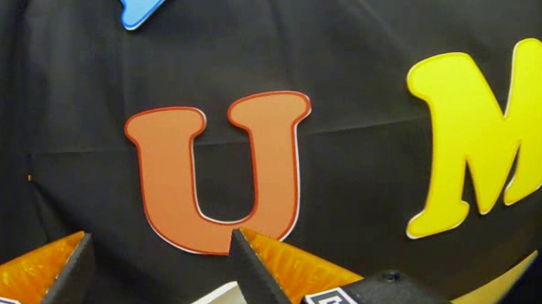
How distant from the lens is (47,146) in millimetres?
459

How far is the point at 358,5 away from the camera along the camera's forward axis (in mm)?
390

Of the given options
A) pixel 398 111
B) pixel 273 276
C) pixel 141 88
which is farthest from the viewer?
pixel 141 88

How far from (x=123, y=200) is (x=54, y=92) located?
284 mm

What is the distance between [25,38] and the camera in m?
0.433

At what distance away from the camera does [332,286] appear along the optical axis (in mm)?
99

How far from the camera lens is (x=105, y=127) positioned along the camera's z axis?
0.463 metres

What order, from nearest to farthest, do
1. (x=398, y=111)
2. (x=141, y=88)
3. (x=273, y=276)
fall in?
(x=273, y=276) < (x=398, y=111) < (x=141, y=88)

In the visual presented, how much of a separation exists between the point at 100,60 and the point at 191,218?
0.375m

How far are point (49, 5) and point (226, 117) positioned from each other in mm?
514

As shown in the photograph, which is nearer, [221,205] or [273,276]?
[273,276]

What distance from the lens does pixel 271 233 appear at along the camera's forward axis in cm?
43.7

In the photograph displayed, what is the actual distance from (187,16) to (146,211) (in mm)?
394

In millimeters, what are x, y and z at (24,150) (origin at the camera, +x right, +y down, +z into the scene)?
(-510, 16, 459)

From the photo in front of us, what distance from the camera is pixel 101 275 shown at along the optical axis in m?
0.501

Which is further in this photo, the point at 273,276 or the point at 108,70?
the point at 108,70

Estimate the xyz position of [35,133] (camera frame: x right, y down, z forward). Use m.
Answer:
(-0.472, -0.029, 0.454)

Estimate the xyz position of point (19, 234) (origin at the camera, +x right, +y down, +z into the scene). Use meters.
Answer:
(-0.506, 0.237, 0.438)

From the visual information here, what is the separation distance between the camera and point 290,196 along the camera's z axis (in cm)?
43.0

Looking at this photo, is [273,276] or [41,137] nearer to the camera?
[273,276]

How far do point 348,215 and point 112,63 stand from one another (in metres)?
0.504

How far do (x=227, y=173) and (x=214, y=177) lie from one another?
0.023 metres

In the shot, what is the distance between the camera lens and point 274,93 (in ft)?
1.379
